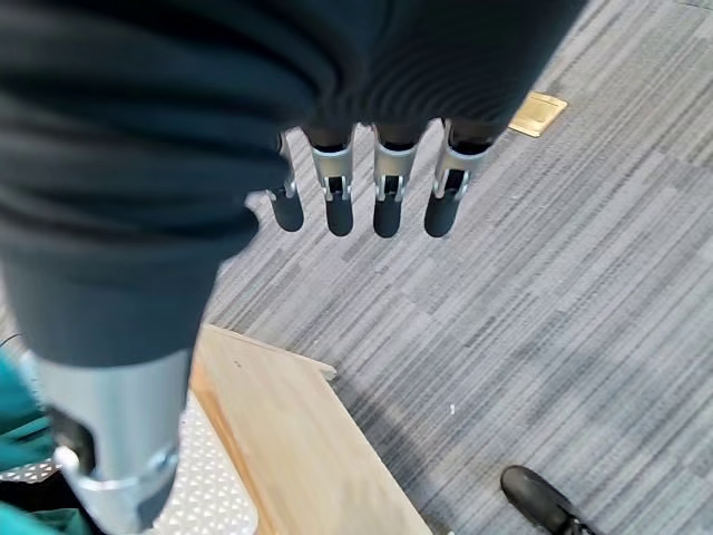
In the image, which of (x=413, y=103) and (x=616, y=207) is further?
(x=616, y=207)

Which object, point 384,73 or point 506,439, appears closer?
point 384,73

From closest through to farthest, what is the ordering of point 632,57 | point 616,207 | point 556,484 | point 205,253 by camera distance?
point 205,253 → point 556,484 → point 616,207 → point 632,57

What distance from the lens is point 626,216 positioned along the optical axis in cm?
61.4

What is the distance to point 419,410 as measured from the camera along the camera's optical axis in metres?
0.650

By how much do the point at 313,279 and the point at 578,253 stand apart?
53.4cm

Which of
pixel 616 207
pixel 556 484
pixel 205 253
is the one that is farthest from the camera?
pixel 616 207

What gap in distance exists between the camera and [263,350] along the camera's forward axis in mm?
559

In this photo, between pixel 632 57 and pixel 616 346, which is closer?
pixel 616 346

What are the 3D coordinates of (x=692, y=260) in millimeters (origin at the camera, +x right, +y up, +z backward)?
(565, 39, -559)

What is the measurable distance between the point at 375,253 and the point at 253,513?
59.1 cm

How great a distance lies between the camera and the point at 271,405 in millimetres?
440

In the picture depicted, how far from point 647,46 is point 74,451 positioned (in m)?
1.046

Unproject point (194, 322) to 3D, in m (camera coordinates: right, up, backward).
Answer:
(-0.027, -0.007, -0.066)

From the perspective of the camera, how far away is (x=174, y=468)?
0.262 ft

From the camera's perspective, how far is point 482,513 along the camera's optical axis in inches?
22.28

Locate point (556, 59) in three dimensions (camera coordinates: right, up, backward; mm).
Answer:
(471, 488, -764)

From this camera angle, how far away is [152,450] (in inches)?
2.82

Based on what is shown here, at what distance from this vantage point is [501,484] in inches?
22.24

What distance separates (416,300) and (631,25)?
28.69 inches

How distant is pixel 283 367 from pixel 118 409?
52.1 cm

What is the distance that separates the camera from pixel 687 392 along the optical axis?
51.3 centimetres

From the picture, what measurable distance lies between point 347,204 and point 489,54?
0.358 ft
